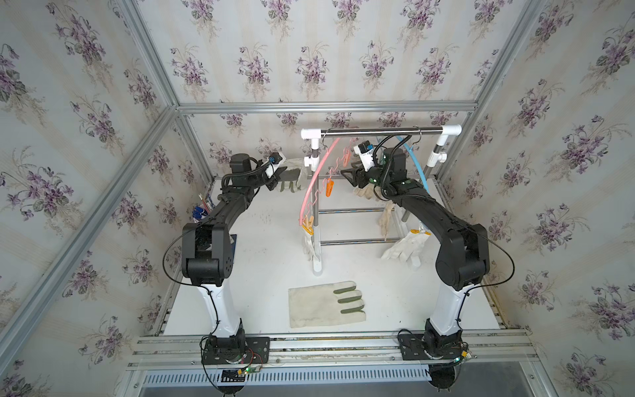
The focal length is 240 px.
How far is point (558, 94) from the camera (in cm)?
68.9
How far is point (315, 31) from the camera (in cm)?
80.4
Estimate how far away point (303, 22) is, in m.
0.786
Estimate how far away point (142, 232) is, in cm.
80.3
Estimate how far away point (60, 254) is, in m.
0.531
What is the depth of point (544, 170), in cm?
73.0
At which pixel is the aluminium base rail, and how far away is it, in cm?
(497, 361), 74.8 cm
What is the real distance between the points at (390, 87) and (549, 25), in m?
0.466
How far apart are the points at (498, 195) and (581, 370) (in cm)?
53.8
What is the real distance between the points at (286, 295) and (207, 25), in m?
0.937
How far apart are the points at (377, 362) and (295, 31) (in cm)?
108.3
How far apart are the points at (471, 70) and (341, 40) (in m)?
0.497
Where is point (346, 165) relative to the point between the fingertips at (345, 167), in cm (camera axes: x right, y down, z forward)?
0.4, -1.1, 1.6
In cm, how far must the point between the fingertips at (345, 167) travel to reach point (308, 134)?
26.9
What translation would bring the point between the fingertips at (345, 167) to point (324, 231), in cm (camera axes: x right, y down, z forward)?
-7.2, 24.6, 12.3
